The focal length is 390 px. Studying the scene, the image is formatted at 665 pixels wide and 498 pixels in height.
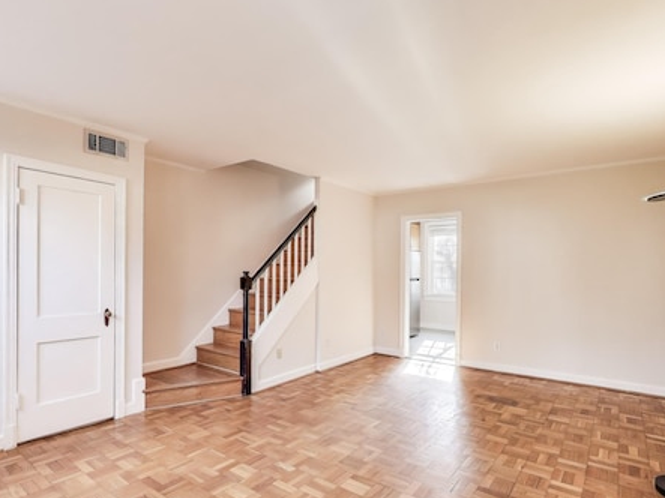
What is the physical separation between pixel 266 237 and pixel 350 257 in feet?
3.96

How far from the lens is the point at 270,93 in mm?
2655

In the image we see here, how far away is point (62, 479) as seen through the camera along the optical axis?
7.53 ft

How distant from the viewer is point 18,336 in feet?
9.06

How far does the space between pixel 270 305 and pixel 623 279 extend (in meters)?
3.83

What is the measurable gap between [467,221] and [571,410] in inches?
99.1

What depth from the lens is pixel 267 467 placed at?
2.46 meters

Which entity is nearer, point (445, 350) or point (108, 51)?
point (108, 51)

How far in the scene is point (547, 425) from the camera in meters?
3.16

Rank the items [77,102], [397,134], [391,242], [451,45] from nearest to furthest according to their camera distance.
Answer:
[451,45] < [77,102] < [397,134] < [391,242]

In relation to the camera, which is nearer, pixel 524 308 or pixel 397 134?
pixel 397 134

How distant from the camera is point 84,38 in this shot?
6.73 feet

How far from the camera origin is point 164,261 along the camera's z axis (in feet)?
14.3

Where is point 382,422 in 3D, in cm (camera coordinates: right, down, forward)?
(42, 148, 323)

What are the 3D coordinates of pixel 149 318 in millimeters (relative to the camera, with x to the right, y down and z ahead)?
(-1968, 765, 4192)

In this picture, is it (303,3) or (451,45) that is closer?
(303,3)

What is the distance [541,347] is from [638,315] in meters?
1.01

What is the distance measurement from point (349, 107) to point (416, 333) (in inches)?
226

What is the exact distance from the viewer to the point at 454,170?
4558 mm

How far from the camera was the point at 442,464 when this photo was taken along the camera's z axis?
8.23ft

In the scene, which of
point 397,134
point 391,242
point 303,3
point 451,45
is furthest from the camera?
point 391,242

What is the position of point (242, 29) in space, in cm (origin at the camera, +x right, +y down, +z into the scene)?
(-43, -105, 197)

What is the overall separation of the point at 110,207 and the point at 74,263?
0.53m
